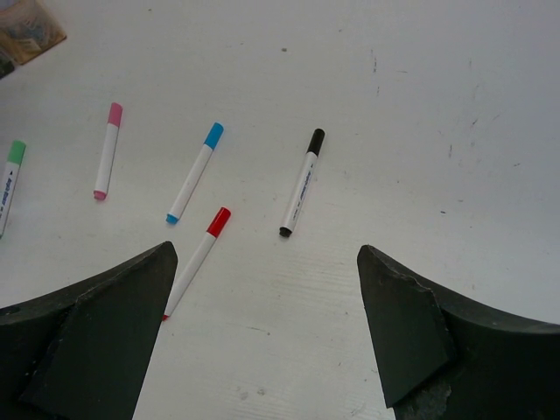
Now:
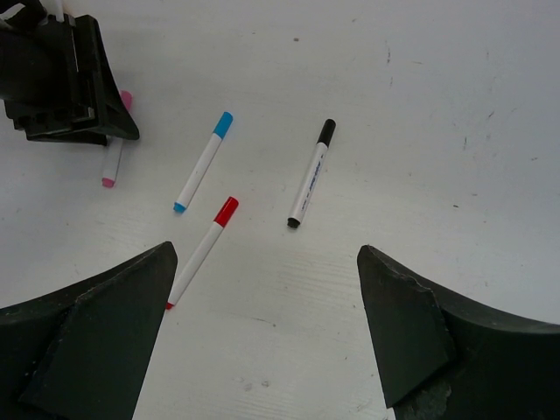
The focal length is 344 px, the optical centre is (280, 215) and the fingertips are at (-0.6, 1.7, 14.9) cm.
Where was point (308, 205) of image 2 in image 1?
[299, 214]
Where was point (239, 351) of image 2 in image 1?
[234, 360]
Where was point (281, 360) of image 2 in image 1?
[276, 368]
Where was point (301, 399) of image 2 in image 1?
[296, 406]
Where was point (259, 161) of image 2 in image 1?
[250, 171]
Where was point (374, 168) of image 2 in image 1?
[362, 176]
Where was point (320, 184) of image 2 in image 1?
[311, 193]
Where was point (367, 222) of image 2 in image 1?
[358, 230]
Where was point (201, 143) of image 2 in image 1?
[192, 154]
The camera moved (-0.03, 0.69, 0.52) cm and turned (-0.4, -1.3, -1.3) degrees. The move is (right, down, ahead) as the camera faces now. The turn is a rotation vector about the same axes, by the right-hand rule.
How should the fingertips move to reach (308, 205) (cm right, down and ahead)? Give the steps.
Match in image 1: (299, 214)
Lens distortion: small
With the camera's turn undone = (299, 214) rotated by (0.4, 1.3, 1.3) degrees = (307, 212)
Parallax in y = 212 - 205 = 7 px, too small to triangulate
Depth by eye ≈ 33.9 cm
Right of the camera = (x - centre x) * depth / focal length = (308 - 280) * 33.9 / 344 = 2.8 cm
Down from the camera = (y - centre y) * depth / focal length = (205 - 215) * 33.9 / 344 = -1.0 cm
Offset = (right, down, depth) - fingertips = (2.8, -1.0, 33.9) - (-0.6, 1.7, 14.9) = (3.4, -2.7, 19.0) cm
Would closing now pinch that exact spot? no
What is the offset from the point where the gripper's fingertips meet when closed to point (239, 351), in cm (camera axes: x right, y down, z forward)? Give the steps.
Match in image 1: (234, 360)
Lens distortion: small
With the camera's turn undone = (234, 360) rotated by (0.4, 1.3, 1.3) degrees = (239, 356)
Parallax in y = 356 - 351 = 5 px, too small to triangulate
Depth by eye ≈ 30.2 cm
Right of the camera = (x - centre x) * depth / focal length = (239 - 280) * 30.2 / 344 = -3.6 cm
Down from the camera = (y - centre y) * depth / focal length = (351 - 215) * 30.2 / 344 = 11.9 cm
Offset = (right, down, depth) - fingertips = (-3.6, 11.9, 30.2) - (-0.6, 1.7, 14.9) = (-3.0, 10.2, 15.3) cm
Would closing now pinch that exact spot? no
